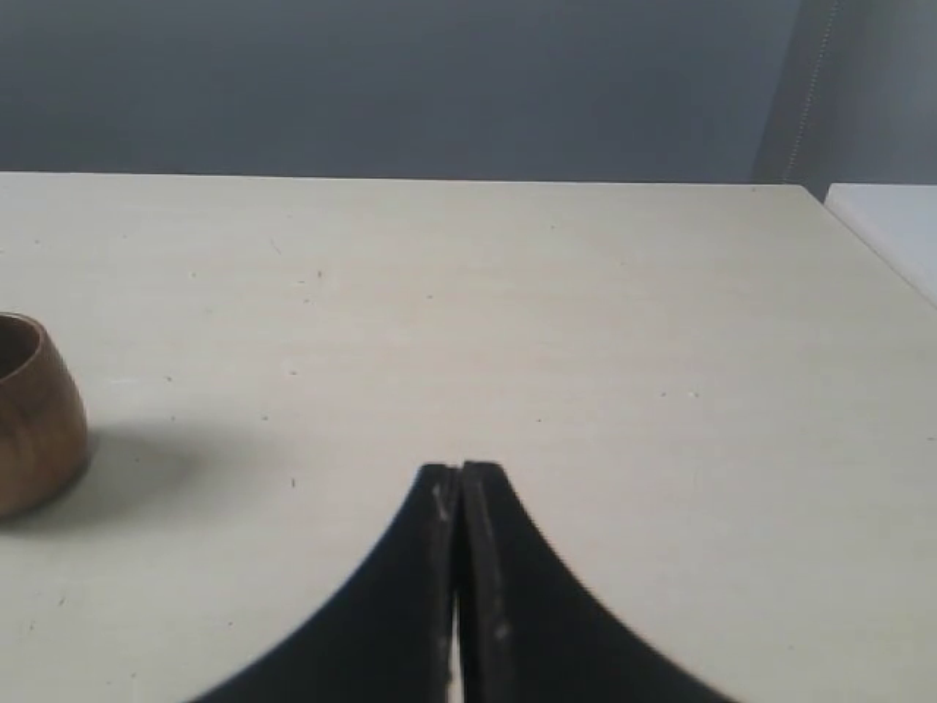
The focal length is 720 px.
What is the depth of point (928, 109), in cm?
79.4
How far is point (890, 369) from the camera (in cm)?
44.8
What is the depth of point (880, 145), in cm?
84.2
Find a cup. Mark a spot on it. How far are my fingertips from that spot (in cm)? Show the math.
Where the fingertips would meet: pixel (463, 513), depth ~ 12.0 cm
Cup: pixel (37, 418), depth ~ 30.8 cm
Forward = object depth - fingertip depth = 30.8 - 12.0 = 18.8 cm
Right of the fingertips ~ -18.1 cm
Down from the fingertips ~ 0.9 cm
Total distance = sqrt(forward**2 + right**2 + down**2) = sqrt(18.8**2 + (-18.1)**2 + 0.9**2) = 26.1 cm
